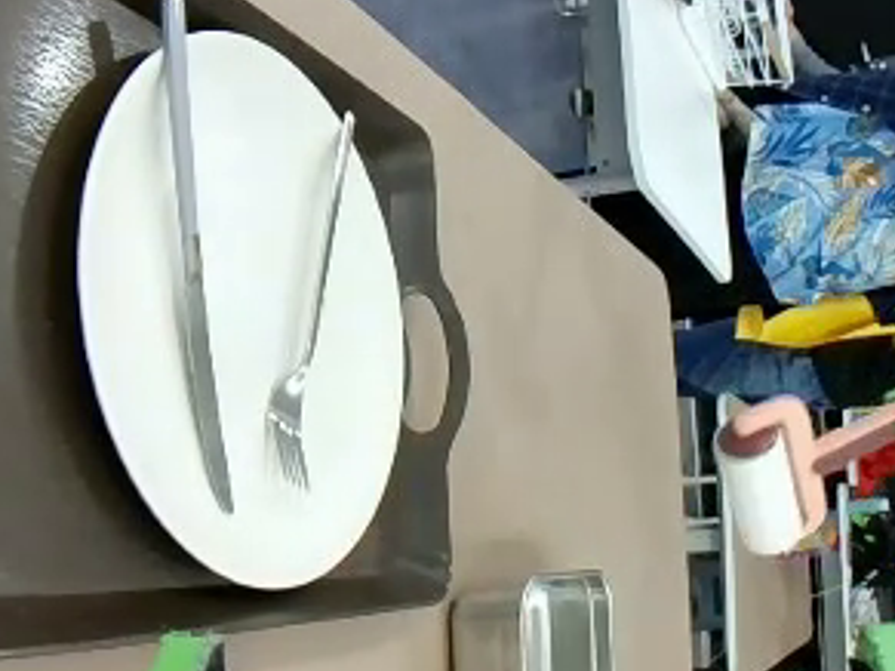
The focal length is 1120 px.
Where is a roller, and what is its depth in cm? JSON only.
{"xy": [770, 460], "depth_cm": 70.6}
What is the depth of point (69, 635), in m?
0.362
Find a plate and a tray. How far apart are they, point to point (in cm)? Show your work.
Plate: pixel (266, 127), depth: about 52.5 cm
Tray: pixel (26, 546), depth: about 37.4 cm
Offset in the image plane: about 18.6 cm
Depth offset = 52.5 - 37.4 = 15.1 cm
Straight-line distance = sqrt(offset in the image plane^2 + depth offset^2) = sqrt(18.6^2 + 15.1^2) = 24.0 cm
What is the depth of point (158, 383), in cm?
43.7
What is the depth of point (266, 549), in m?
0.486
